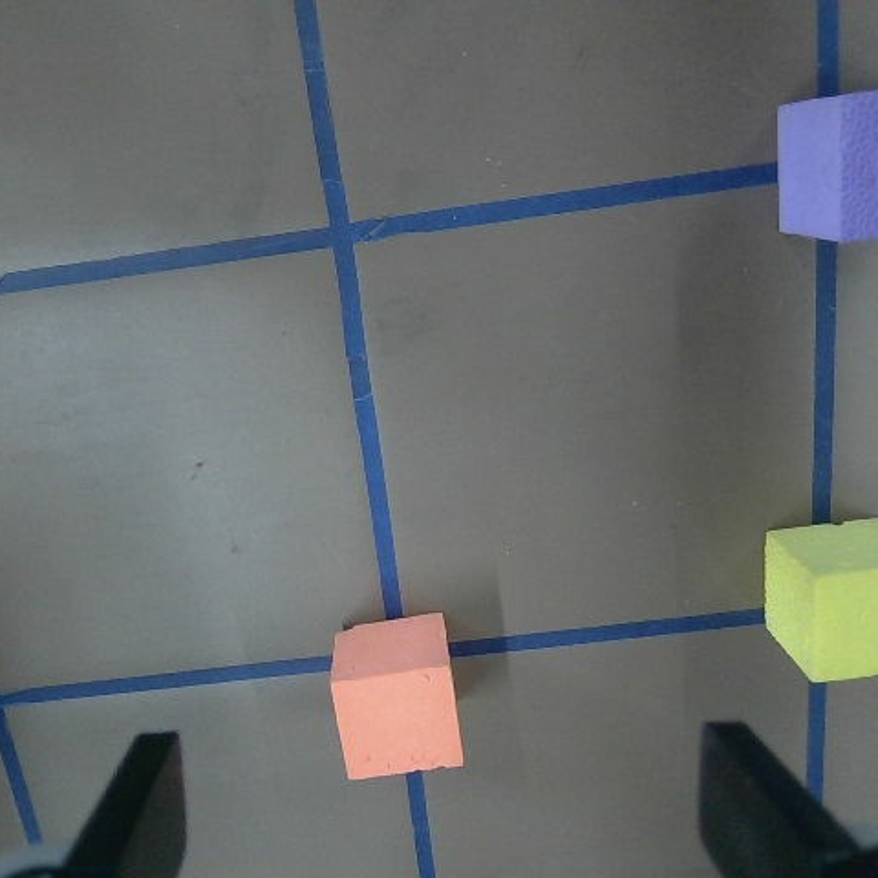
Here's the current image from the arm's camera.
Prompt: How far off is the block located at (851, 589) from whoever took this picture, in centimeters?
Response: 41.1 cm

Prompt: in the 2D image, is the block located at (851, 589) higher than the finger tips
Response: yes

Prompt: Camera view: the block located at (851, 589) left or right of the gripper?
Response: right

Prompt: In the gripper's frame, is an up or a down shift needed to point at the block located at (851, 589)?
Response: down

